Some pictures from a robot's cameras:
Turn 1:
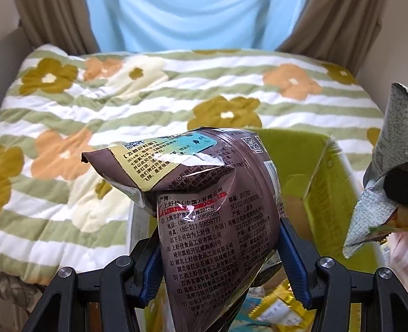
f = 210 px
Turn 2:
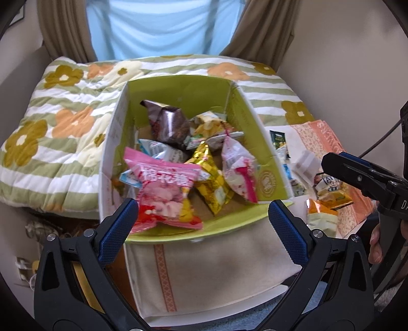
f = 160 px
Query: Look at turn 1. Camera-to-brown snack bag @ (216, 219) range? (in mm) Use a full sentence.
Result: The range from the camera to the brown snack bag @ (216, 219) is 79 millimetres.
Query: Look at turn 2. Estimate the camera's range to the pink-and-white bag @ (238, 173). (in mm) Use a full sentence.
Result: The distance from the camera to the pink-and-white bag @ (238, 173) comes out to 260 millimetres.
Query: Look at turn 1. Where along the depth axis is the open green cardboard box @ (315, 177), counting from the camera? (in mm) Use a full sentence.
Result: The open green cardboard box @ (315, 177) has a depth from the camera of 289 millimetres.
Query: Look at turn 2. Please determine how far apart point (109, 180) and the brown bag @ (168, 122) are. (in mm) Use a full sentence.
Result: A straight line from point (109, 180) to the brown bag @ (168, 122) would be 139 millimetres long.
